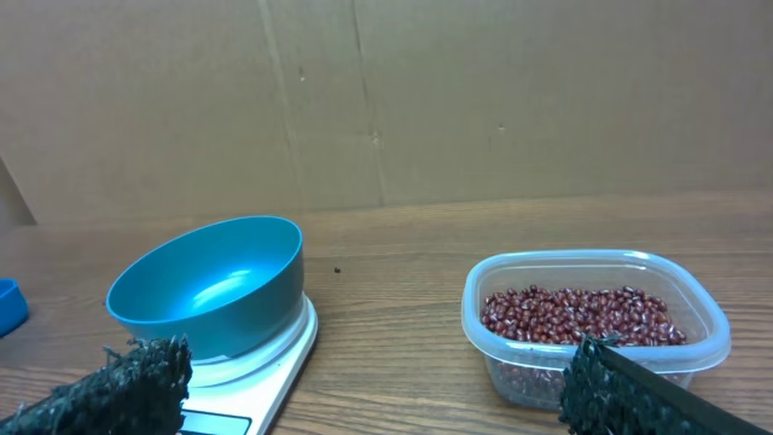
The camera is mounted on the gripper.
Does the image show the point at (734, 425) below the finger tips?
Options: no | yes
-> yes
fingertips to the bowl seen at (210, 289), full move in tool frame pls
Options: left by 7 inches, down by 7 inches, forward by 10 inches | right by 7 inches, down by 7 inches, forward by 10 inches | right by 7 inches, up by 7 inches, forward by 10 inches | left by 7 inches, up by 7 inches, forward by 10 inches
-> left by 7 inches, down by 7 inches, forward by 10 inches
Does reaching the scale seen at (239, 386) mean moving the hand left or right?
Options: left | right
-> left
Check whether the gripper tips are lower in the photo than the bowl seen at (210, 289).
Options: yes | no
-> yes
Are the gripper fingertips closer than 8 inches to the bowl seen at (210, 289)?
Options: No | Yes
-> No
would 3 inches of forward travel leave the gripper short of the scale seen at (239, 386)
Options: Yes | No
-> Yes
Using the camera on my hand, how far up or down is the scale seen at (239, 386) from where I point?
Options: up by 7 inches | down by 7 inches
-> down by 7 inches
